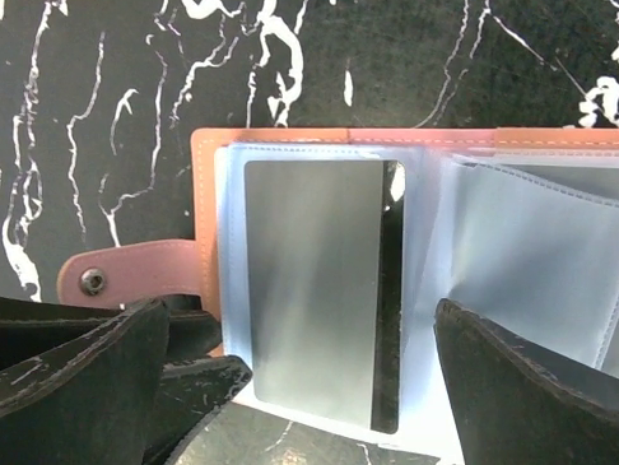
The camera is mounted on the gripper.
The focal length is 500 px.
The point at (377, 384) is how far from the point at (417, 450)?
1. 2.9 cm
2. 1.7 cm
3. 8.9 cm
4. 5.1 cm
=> 1
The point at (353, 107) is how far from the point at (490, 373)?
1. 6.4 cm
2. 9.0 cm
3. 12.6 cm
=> 2
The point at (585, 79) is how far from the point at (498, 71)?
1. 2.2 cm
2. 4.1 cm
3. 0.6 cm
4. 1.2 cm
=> 1
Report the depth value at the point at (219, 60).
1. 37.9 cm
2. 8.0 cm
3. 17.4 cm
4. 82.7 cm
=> 3
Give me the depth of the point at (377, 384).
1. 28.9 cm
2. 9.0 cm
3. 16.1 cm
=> 3
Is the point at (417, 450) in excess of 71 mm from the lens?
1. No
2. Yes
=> 2
